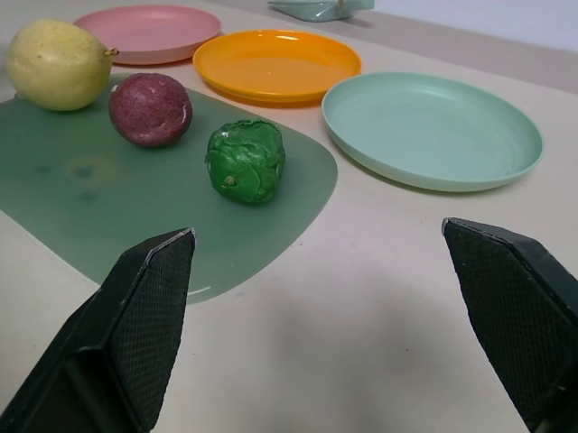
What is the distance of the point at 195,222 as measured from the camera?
0.238 m

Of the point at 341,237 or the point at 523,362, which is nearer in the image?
the point at 523,362

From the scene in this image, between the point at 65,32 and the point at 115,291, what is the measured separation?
0.320 meters

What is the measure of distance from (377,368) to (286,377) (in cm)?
4.4

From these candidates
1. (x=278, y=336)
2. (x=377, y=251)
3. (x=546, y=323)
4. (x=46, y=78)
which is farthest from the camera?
(x=46, y=78)

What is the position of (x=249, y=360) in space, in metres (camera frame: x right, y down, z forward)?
(-0.017, 0.070, 0.172)

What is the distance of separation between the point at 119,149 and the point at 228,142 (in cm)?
12.3

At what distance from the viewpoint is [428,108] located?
0.371m

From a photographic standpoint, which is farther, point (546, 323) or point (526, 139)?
point (526, 139)

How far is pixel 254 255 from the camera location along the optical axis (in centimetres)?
22.0

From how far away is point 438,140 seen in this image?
1.072ft

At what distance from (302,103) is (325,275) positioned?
22.3cm

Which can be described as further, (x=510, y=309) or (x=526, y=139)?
(x=526, y=139)

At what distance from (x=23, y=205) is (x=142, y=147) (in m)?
0.096

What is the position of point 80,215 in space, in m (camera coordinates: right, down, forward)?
(-0.137, 0.000, 0.238)

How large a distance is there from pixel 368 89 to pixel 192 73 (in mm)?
204

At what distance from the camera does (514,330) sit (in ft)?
0.232

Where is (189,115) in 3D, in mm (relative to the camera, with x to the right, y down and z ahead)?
(-77, -81, 288)

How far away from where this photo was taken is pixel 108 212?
0.241m

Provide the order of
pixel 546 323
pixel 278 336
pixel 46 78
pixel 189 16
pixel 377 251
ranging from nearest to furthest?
1. pixel 546 323
2. pixel 278 336
3. pixel 377 251
4. pixel 46 78
5. pixel 189 16

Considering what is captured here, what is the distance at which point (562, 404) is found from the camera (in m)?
0.061

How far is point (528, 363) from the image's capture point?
0.219 ft

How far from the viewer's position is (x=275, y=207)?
253mm
